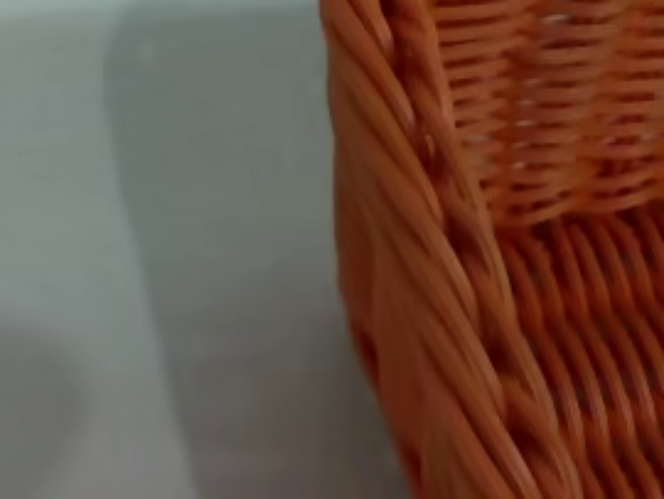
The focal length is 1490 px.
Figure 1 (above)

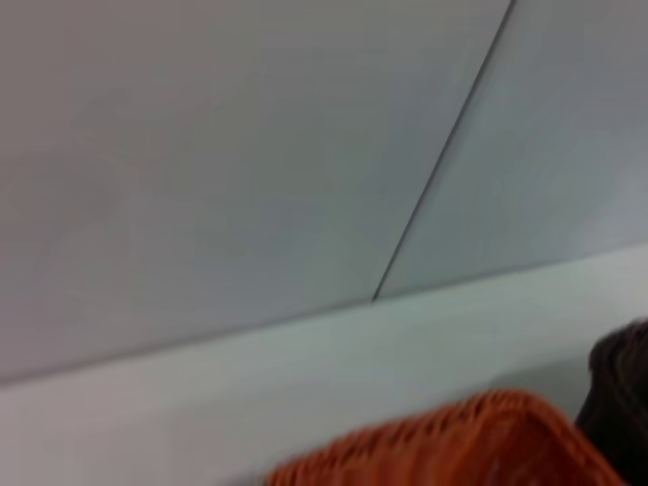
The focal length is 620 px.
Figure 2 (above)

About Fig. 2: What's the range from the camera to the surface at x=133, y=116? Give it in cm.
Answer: 30.3 centimeters
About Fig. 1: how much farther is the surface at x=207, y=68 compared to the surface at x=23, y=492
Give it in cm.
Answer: 5.5 centimeters
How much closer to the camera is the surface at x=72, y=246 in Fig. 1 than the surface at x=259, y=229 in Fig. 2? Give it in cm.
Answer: 10.5 centimeters
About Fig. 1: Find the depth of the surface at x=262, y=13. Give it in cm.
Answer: 34.0 centimeters
